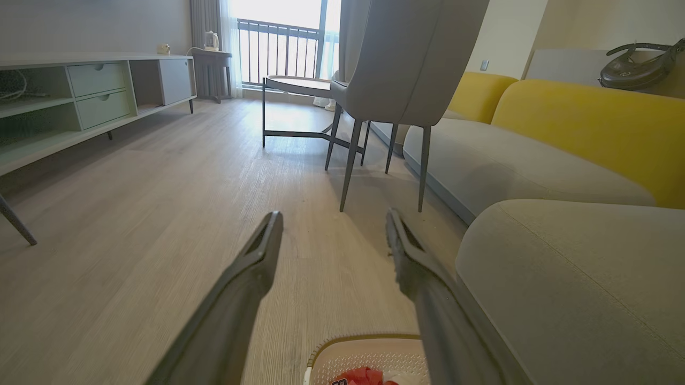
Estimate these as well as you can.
nearer the camera? the surface at [380, 108] or the surface at [488, 33]
Return JSON.
=> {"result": "surface at [380, 108]"}
Which of the surface at [61, 263] and the surface at [179, 87] is the camera farther from? Return JSON.
=> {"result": "surface at [179, 87]"}
Tell me the distance from the viewpoint to the surface at [279, 103]. Give it in cm. Return JSON.
=> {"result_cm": 364.4}
How far away from the viewer does the surface at [131, 193] sit in cm? Return JSON.
=> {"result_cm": 115.3}
Please tell me the depth of the surface at [311, 267] as seen from the camera. Give it in cm. Return JSON.
=> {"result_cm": 84.9}
